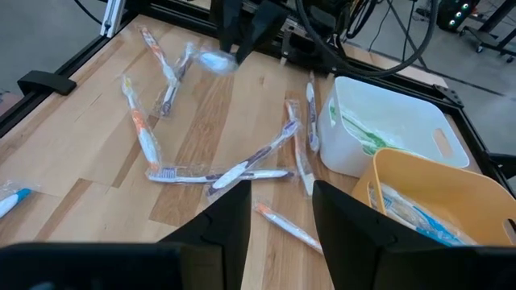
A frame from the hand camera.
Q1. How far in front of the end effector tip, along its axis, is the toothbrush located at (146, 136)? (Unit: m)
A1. 0.217 m.

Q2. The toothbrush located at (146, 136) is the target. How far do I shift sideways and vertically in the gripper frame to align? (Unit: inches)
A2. Left by 6.0 in / down by 1.9 in.

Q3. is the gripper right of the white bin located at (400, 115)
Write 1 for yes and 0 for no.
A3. 0

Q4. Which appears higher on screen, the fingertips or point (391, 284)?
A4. The fingertips.

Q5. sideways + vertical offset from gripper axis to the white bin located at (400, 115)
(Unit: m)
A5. Right by 0.240 m / down by 0.055 m.

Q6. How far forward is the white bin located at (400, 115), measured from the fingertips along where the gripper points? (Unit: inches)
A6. 13.9 in.

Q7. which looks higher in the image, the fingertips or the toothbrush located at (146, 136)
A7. The toothbrush located at (146, 136).

